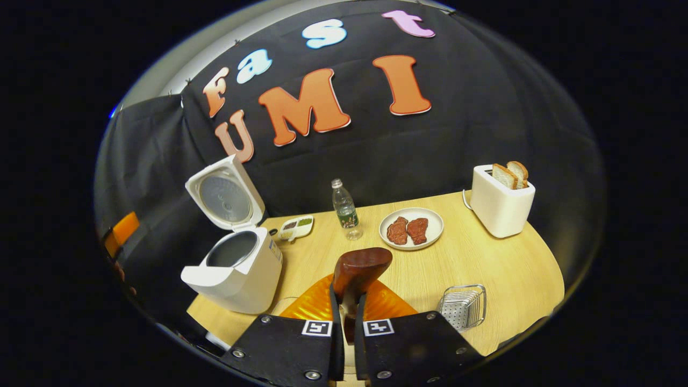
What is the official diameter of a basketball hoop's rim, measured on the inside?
The inside diameter of a regulation basketball rim is 18 inches, or about 46 centimetres.

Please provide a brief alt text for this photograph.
A fisheye view from a gripper shows a table with a toaster, a bottle, a plate of food and an open-lidded appliance before a curtain bearing decorative letters.

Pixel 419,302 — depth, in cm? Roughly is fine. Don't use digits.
twenty-seven centimetres

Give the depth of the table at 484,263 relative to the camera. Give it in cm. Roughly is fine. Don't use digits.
twenty-eight centimetres

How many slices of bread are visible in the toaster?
Two slices of bread are visible in the toaster.

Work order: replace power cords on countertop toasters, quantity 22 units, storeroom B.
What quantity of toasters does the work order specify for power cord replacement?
The work order specifies 22 units.

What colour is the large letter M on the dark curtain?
The large letter M is orange.

